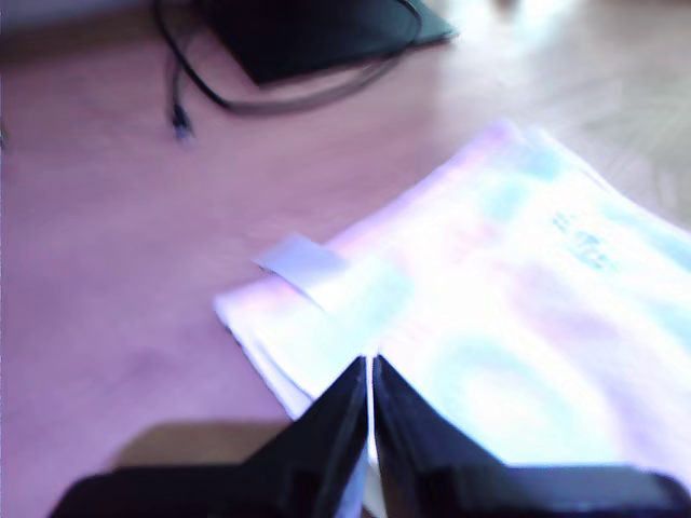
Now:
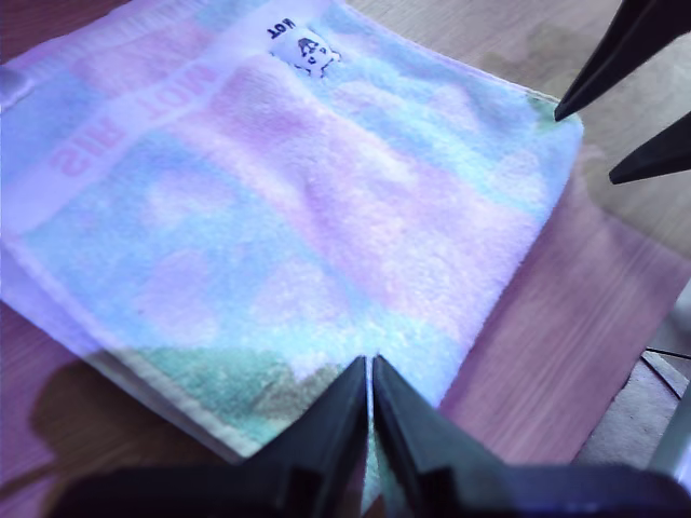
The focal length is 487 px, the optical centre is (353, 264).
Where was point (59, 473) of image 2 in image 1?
out of view
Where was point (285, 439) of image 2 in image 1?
on the gripper
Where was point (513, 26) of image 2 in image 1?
out of view
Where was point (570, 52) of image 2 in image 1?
out of view
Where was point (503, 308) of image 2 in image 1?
out of view
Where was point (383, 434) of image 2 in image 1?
on the gripper
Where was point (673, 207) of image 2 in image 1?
out of view
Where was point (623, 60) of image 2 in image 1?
out of view
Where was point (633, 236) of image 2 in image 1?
out of view
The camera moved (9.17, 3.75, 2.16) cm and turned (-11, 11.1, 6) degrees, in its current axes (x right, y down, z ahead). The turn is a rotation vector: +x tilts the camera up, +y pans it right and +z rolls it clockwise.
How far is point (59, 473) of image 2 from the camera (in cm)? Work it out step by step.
Same point in image 1: out of view, so can't triangulate
Estimated depth ≈ 15.5 cm
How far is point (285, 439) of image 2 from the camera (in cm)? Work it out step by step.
Same point in image 1: it moves with the camera, so can't triangulate
Estimated depth ≈ 8.8 cm
